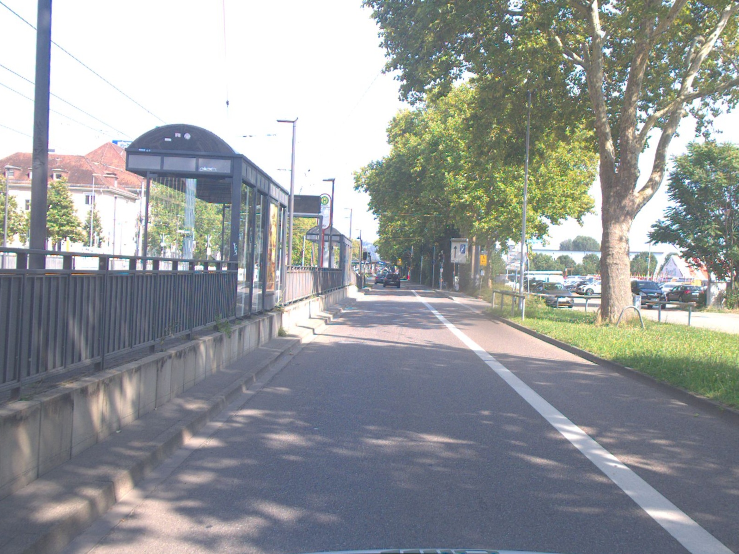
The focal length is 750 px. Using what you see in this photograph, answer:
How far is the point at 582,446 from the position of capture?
6.49m

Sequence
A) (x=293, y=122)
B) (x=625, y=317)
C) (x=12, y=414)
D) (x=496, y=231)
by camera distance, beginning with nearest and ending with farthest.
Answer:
(x=12, y=414), (x=293, y=122), (x=625, y=317), (x=496, y=231)

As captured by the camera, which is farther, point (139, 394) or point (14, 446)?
point (139, 394)

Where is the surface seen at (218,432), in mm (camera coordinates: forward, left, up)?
(6879, 1381, -1351)

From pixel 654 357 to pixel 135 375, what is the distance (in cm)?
775

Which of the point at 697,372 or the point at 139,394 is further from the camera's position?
the point at 697,372

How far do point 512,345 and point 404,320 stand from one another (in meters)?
7.67

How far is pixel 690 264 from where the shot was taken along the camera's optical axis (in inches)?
1753

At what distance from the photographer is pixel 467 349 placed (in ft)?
46.9

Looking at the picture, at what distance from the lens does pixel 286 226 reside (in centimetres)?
1740

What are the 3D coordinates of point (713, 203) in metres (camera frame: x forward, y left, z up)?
(41.66, -19.57, 3.99)

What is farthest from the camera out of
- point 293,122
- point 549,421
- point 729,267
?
point 729,267

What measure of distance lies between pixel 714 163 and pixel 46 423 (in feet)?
138

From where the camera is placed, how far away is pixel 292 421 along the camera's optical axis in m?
7.47

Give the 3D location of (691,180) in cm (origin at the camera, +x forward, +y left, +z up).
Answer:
(4183, -1839, 528)

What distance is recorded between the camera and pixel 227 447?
6427mm

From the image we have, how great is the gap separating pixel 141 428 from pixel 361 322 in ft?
49.7

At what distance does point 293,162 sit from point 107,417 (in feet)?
45.5

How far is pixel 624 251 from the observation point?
21.7 metres

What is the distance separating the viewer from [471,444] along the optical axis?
21.4 feet

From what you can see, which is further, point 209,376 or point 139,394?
point 209,376

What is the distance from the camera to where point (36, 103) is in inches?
218

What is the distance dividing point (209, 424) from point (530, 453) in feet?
10.2
